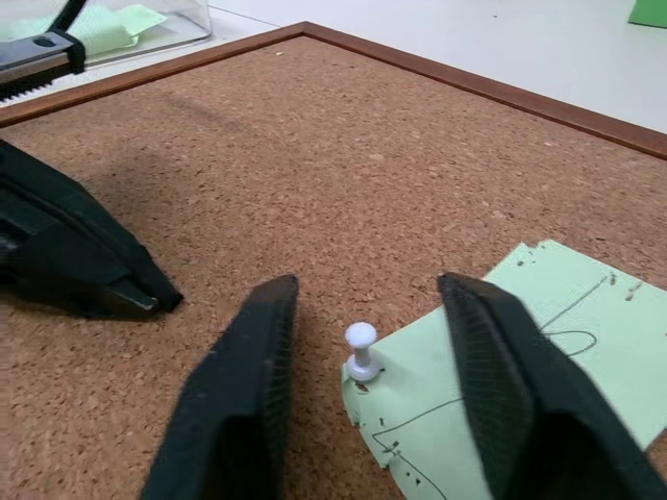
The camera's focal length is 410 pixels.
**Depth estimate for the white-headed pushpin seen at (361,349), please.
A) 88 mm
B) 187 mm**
A) 88 mm

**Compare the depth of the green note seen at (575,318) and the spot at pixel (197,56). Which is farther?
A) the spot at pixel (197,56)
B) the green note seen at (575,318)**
A) the spot at pixel (197,56)

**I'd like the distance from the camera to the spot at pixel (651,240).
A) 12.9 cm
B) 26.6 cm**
A) 12.9 cm

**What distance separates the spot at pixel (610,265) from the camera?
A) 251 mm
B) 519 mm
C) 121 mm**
C) 121 mm

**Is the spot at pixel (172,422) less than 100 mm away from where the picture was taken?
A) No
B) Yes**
B) Yes

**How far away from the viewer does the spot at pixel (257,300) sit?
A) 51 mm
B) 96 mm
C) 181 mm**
B) 96 mm

